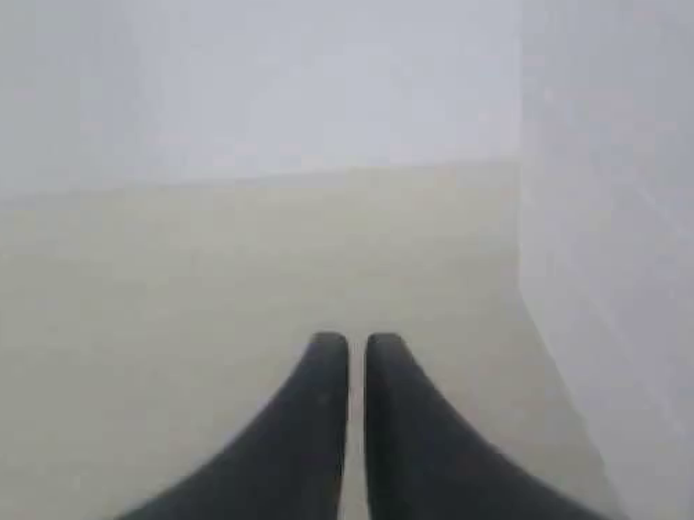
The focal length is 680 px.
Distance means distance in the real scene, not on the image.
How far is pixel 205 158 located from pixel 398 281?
28.7 centimetres

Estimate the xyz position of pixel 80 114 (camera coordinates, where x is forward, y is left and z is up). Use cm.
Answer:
(69.3, 26.9, 14.8)

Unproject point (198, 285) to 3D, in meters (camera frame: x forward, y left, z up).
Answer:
(0.563, 0.121, -0.021)

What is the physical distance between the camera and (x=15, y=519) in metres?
0.375

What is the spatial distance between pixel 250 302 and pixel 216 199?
0.692 feet

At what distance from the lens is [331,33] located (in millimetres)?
634

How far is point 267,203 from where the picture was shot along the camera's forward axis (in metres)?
0.684

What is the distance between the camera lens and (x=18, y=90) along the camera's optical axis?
68.4cm

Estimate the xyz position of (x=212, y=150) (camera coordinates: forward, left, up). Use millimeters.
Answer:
(704, 139, 114)

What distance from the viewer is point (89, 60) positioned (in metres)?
0.664

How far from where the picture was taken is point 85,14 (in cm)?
64.1

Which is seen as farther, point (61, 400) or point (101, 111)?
point (101, 111)

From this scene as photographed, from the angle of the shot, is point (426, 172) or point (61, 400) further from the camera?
point (426, 172)

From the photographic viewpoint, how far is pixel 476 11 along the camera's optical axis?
615 millimetres

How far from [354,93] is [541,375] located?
0.357 m

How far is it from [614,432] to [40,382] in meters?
0.366

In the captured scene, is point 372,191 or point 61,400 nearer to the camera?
point 61,400

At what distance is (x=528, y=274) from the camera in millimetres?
470

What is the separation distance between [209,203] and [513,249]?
12.61 inches

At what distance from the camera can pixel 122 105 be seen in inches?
26.99

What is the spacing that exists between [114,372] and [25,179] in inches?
14.01
